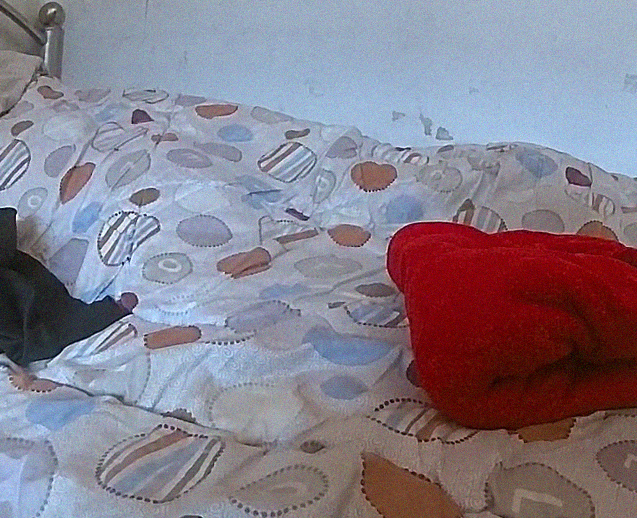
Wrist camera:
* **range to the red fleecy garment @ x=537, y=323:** 37.9 centimeters
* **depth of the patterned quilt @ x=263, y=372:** 45.3 centimeters
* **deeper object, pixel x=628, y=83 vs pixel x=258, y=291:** pixel x=628, y=83
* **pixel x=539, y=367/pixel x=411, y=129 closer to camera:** pixel x=539, y=367
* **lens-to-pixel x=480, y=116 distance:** 166.7 centimeters
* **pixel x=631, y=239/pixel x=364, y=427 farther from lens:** pixel x=631, y=239
